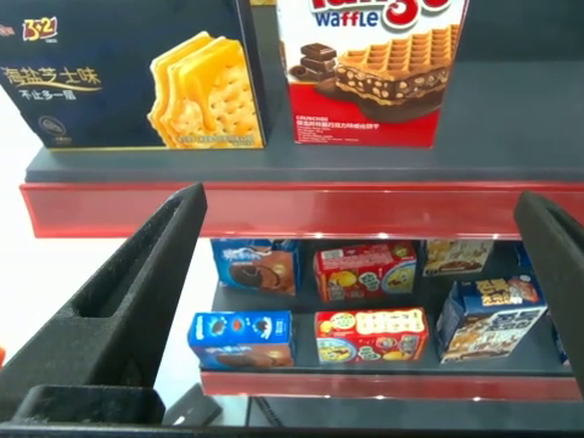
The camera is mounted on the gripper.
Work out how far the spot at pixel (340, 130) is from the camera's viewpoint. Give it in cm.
about 24.3 centimetres
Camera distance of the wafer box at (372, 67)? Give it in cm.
about 21.0 centimetres
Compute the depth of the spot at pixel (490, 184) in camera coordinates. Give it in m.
about 0.226 metres
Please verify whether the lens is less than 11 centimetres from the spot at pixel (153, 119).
no
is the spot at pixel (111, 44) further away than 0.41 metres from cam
no
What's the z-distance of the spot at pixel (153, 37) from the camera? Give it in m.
about 0.212 metres
